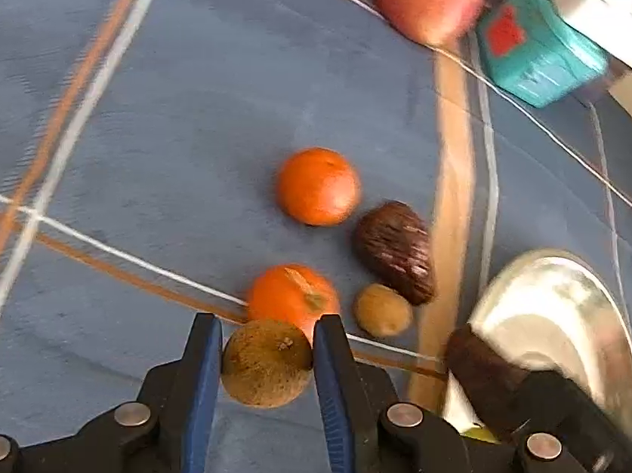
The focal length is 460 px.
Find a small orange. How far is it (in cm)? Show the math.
Position in the image: (319, 182)
Endpoints: (277, 186), (360, 186)
Span in the image = 360 - 277 = 83 px
Real span ≈ 3.8 cm
Distance = focal length · real span / span in the image = 460 · 3.8 / 83 = 21.1 cm
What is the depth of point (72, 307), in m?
0.17
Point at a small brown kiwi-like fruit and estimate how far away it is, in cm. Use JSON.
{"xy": [268, 356], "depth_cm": 11.4}
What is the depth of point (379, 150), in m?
0.25
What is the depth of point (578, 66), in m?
0.29
